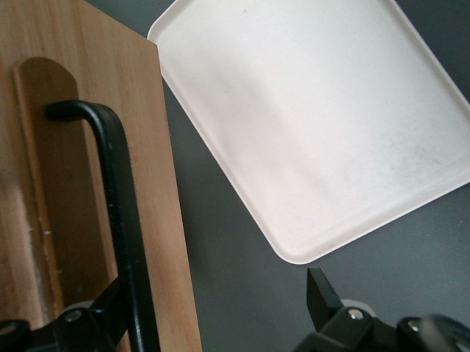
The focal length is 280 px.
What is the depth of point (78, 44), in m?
0.154
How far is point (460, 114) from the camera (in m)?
0.304
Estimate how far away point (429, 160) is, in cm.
31.8
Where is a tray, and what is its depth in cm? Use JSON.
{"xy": [322, 104], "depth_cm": 34.5}
